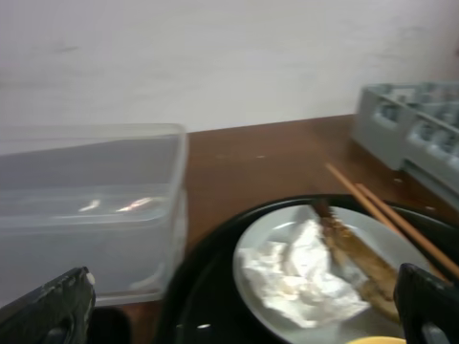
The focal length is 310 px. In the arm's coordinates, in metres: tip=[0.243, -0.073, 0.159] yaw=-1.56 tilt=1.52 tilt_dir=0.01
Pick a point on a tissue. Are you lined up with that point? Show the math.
Tissue: at (298, 272)
Where the gripper would land if lowered straight down: below the image
Error right in the image ≈ 0.050 m
Error up in the image ≈ 0.134 m
Image right, in the arm's axes = (cos(yaw), sin(yaw)) = (cos(-1.56), sin(-1.56)) = (0.011, -1.000)
Image up, in the arm's axes = (-sin(yaw), cos(yaw)) = (1.000, 0.011)
Move = error right × image right + error up × image up = 0.050 × (0.011, -1.000) + 0.134 × (1.000, 0.011) = (0.135, -0.049) m
Target = tip + move = (0.243, -0.073) + (0.135, -0.049) = (0.378, -0.122) m
Length of the move = √(0.135² + (-0.049)²) = 0.144 m
Lined up (within 0.02 m)? 0.144 ≥ 0.02, so no
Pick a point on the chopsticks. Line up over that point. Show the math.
Chopsticks: at (389, 220)
Where the gripper would land if lowered straight down: below the image
Error right in the image ≈ 0.173 m
Error up in the image ≈ 0.230 m
Image right, in the arm's axes = (cos(yaw), sin(yaw)) = (cos(-1.56), sin(-1.56)) = (0.011, -1.000)
Image up, in the arm's axes = (-sin(yaw), cos(yaw)) = (1.000, 0.011)
Move = error right × image right + error up × image up = 0.173 × (0.011, -1.000) + 0.230 × (1.000, 0.011) = (0.232, -0.170) m
Target = tip + move = (0.243, -0.073) + (0.232, -0.170) = (0.475, -0.243) m
Length of the move = √(0.232² + (-0.170)²) = 0.288 m
Lined up before moving (within 0.02 m)? 0.288 ≥ 0.02, so no
